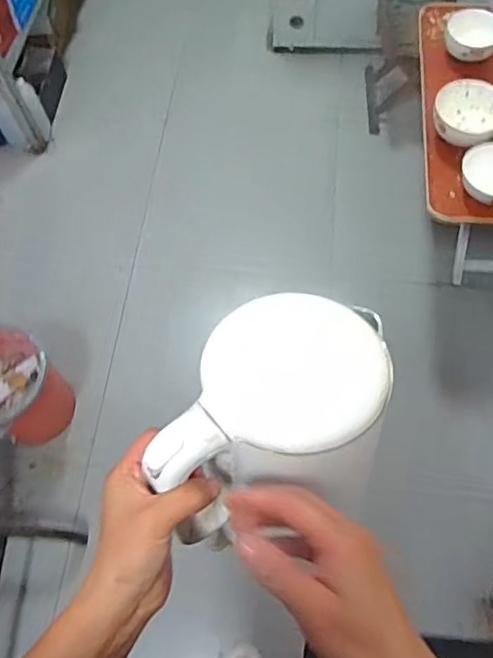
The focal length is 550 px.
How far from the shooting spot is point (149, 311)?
1553mm

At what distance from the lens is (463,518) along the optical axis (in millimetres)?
1334

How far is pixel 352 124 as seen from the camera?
183.6 cm

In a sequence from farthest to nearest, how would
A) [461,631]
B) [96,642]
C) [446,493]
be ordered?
[446,493] > [461,631] > [96,642]

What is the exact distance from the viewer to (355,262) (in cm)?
160.7

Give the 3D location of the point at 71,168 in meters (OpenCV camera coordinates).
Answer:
(-0.558, -0.515, 1.772)

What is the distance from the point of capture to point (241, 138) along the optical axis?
1875 millimetres

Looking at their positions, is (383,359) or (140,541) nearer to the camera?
(140,541)

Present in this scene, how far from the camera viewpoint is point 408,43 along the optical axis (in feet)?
5.327

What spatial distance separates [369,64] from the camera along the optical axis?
1875 millimetres

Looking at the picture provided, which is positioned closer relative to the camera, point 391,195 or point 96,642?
point 96,642

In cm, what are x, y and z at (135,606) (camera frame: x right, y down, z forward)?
(-6.6, 16.5, 33.3)

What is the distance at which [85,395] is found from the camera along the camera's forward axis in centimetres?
145.0

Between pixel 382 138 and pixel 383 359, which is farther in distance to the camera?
pixel 382 138

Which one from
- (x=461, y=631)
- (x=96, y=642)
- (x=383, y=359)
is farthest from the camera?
(x=461, y=631)

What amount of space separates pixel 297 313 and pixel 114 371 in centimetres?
117.1

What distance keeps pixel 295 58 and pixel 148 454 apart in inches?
78.56

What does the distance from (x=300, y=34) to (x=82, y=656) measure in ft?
6.646

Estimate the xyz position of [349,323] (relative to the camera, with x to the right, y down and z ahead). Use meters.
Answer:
(0.074, -0.004, 0.390)

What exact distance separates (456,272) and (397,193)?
0.329m

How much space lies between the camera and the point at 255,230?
67.19 inches

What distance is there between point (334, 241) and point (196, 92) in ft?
2.587

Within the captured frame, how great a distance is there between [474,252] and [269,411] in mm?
1308
